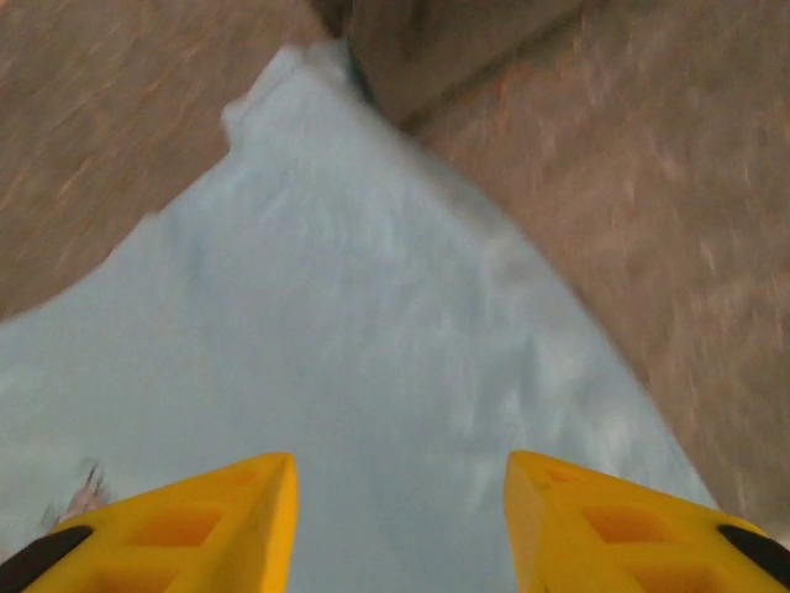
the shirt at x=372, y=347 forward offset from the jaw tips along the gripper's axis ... 136 mm.
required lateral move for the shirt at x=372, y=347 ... Left.
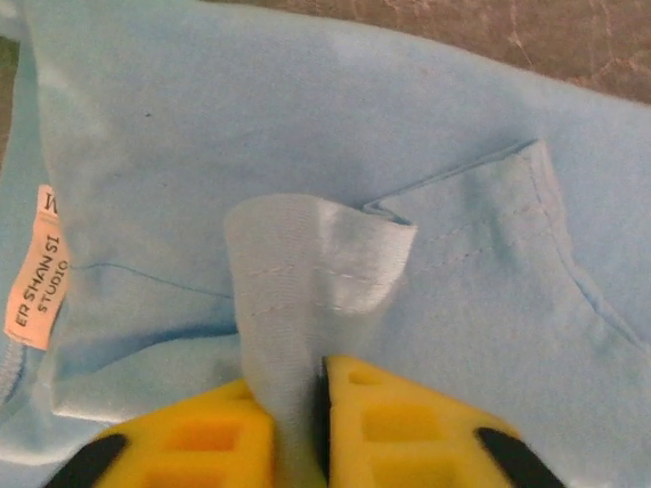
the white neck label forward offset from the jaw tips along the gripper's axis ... 39 mm.
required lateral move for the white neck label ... Left.
